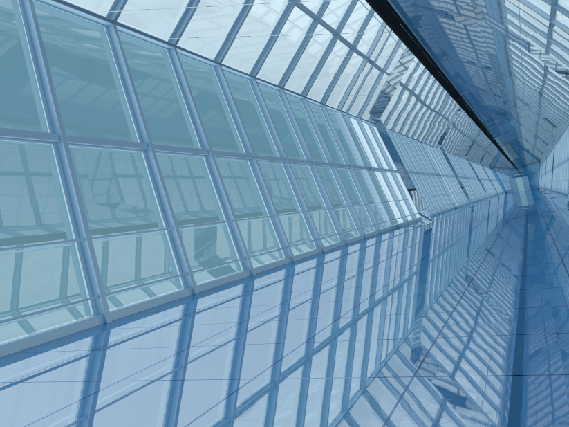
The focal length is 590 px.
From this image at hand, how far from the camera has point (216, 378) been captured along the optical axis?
14.2ft

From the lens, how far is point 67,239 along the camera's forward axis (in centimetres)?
4550

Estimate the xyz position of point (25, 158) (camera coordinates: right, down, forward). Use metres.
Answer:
(-20.74, -4.18, 47.60)

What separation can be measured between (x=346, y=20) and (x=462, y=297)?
14.4 feet

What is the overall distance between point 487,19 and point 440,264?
423cm

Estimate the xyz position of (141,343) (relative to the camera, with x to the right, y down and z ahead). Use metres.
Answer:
(-1.29, 1.10, 5.87)

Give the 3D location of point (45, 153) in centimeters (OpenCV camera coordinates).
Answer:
(-1886, -454, 4683)

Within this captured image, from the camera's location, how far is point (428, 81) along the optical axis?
14.1 metres

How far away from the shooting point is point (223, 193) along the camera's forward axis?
444 inches

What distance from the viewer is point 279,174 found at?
111ft

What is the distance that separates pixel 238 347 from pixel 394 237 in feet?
41.5

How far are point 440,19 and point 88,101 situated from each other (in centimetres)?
4059

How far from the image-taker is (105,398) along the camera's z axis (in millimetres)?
4163

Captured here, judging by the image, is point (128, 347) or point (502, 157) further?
point (502, 157)

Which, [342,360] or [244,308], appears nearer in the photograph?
[342,360]

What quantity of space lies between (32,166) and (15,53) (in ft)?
33.4

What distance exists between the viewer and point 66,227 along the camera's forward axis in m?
45.6

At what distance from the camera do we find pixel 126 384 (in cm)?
445

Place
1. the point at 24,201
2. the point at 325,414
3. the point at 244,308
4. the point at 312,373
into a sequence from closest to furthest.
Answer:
the point at 325,414 < the point at 312,373 < the point at 244,308 < the point at 24,201

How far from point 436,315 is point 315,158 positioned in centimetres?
2958

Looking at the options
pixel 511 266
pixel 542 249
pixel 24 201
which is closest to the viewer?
pixel 511 266

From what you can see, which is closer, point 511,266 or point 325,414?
point 325,414

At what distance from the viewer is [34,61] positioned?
25.5 ft
